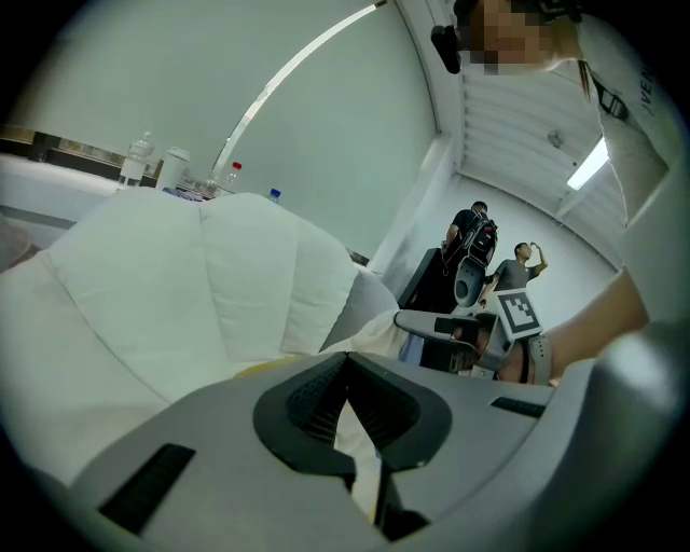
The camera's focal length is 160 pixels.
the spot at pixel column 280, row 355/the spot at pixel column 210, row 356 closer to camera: spot at pixel column 210, row 356
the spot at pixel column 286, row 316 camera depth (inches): 14.9
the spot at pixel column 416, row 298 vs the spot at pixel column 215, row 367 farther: spot at pixel column 416, row 298
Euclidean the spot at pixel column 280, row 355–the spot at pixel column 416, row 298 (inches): 80.4
